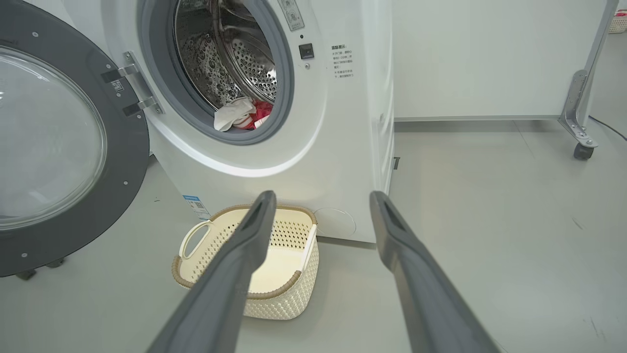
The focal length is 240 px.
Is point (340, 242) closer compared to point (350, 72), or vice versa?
point (350, 72)

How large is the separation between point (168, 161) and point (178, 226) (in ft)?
0.864

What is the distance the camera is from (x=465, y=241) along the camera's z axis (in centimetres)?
51.8

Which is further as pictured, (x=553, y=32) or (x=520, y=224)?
(x=553, y=32)

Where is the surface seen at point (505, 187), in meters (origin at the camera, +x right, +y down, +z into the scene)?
(0.505, 0.030, 0.623)

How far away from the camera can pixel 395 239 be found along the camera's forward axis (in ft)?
0.259

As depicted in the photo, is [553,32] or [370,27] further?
[553,32]

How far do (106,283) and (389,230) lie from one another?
817mm

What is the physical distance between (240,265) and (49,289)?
0.952 m

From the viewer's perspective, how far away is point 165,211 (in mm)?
821

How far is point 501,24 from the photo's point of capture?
65.2cm

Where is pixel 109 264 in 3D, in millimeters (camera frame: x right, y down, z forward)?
(-578, 251, 665)

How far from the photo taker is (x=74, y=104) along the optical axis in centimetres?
36.7

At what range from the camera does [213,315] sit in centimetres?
5.4

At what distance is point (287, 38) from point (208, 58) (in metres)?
0.298

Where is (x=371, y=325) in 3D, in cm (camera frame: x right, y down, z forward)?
(10.2, 26.3, 41.9)

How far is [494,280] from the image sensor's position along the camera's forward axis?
44.1 cm

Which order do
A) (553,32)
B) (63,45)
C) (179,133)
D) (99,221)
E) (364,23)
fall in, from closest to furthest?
(364,23) → (63,45) → (99,221) → (179,133) → (553,32)

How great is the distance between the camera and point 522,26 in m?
0.639

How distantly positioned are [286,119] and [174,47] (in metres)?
0.270

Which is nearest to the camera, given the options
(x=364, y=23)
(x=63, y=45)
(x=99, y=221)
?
(x=364, y=23)

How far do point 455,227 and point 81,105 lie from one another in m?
0.764

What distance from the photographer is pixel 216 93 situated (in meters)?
0.550
